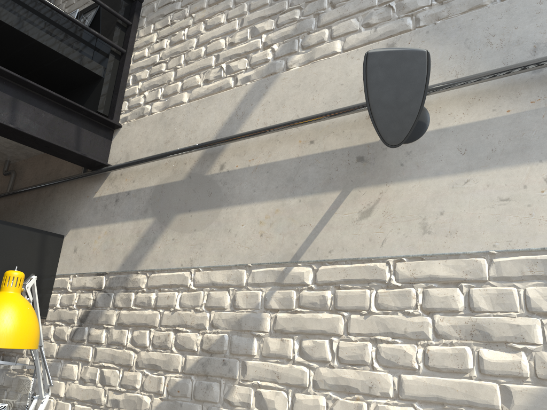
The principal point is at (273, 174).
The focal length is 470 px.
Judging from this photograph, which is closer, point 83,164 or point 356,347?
point 356,347

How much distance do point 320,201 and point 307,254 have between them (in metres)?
0.19

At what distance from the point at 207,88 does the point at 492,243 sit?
1.40 metres

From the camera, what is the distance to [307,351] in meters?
1.47

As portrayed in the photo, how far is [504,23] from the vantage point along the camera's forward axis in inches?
56.9

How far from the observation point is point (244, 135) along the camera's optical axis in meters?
1.86

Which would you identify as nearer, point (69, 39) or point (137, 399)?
point (137, 399)

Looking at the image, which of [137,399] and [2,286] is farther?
[137,399]

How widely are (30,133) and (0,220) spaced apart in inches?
18.7

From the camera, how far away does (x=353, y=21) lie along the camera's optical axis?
70.9 inches

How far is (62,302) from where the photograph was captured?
2287 millimetres

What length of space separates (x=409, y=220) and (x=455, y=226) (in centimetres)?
13

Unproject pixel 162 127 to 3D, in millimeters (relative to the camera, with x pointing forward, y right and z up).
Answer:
(2282, -538, 227)

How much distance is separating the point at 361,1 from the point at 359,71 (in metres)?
0.31

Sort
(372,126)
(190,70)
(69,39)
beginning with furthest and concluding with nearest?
(69,39) → (190,70) → (372,126)

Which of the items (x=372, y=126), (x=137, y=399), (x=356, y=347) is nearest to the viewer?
(x=356, y=347)

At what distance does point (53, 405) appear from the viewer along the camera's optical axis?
6.87 feet

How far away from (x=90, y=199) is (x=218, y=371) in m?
1.23

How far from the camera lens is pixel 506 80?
1.38 metres

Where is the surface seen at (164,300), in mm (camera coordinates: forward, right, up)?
(1896, -436, -506)

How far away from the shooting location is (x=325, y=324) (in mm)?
1465

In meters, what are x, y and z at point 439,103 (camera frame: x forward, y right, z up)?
(1.48, 0.52, 0.22)

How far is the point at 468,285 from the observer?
127cm
